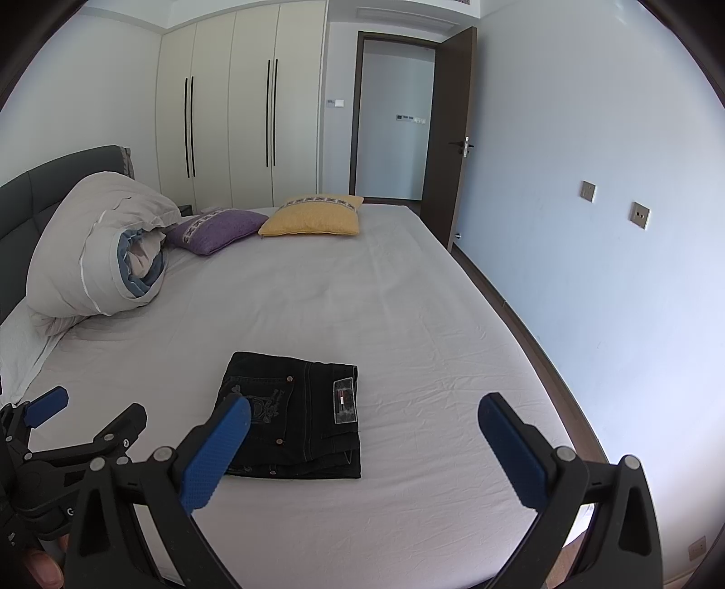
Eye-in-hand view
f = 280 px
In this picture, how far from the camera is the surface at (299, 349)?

0.602 metres

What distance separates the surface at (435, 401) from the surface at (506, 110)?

2.192 metres

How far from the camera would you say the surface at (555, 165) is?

1.195 metres

